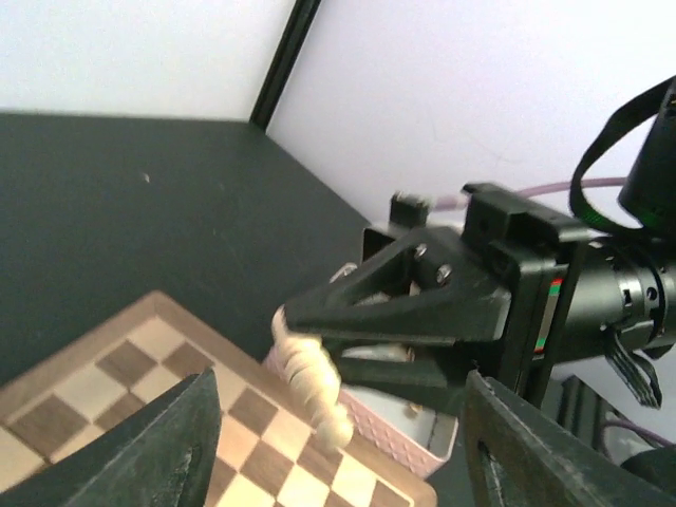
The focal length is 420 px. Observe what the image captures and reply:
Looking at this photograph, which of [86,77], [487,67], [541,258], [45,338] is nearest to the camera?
[541,258]

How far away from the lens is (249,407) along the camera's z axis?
1.015 ft

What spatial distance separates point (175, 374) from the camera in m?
0.301

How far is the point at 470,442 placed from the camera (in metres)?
0.086

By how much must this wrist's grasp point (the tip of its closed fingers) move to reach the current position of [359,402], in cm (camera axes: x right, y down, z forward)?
(1.5, 8.4, 23.4)

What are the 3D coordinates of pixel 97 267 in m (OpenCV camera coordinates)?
(-0.218, 0.010, 0.370)

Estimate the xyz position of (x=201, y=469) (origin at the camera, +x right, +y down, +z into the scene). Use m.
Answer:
(-0.028, 0.043, 0.082)

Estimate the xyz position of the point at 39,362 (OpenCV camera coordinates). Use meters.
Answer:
(-0.210, 0.075, 0.286)

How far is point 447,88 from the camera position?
0.638 metres

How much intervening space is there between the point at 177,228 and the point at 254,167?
23.0cm

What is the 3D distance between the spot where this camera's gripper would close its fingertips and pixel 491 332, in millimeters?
72

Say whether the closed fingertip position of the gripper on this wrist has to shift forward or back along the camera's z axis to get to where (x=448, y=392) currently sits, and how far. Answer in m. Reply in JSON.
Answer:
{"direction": "forward", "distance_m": 0.062}

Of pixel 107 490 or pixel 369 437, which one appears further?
pixel 369 437

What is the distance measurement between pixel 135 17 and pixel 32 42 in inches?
5.00

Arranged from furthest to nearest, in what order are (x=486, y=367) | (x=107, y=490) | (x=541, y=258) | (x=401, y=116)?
(x=401, y=116), (x=486, y=367), (x=541, y=258), (x=107, y=490)

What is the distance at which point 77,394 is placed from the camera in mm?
258

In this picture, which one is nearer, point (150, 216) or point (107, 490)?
point (107, 490)

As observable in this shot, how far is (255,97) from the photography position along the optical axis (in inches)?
31.42

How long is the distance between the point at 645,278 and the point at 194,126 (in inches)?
25.99

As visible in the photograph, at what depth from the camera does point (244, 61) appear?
28.34 inches

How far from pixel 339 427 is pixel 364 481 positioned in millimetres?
214

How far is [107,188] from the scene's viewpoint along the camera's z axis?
456mm

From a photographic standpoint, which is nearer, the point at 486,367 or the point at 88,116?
the point at 486,367

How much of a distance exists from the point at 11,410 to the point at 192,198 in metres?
0.326

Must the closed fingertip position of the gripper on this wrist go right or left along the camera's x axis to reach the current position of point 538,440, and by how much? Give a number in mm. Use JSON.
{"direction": "right", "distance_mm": 30}

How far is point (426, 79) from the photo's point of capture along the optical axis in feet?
2.137

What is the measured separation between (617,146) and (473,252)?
0.493 m
